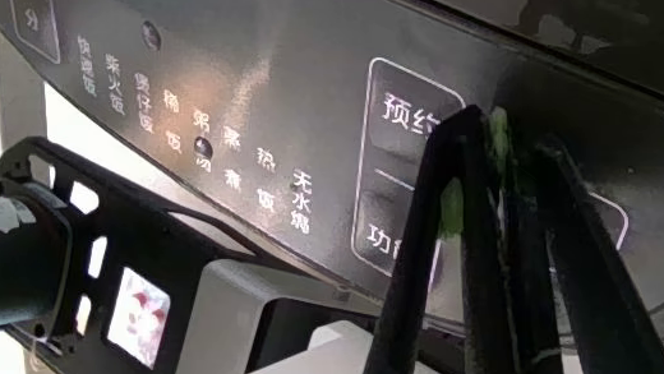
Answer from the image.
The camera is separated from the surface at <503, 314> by 9.7 cm.
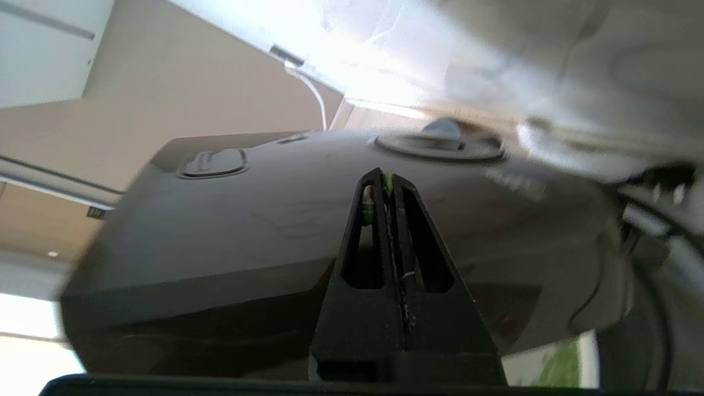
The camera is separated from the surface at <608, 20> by 23.8 cm.
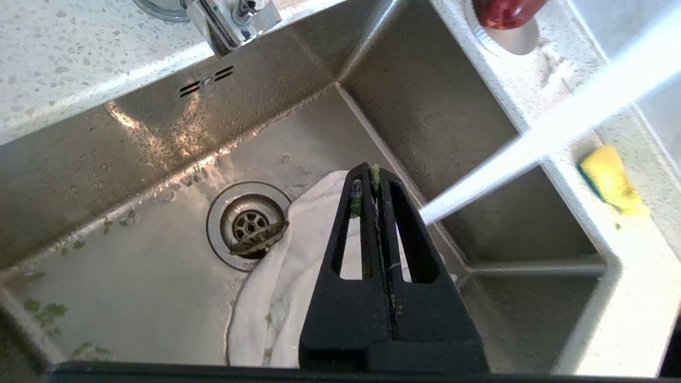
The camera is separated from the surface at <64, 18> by 21.0 cm.
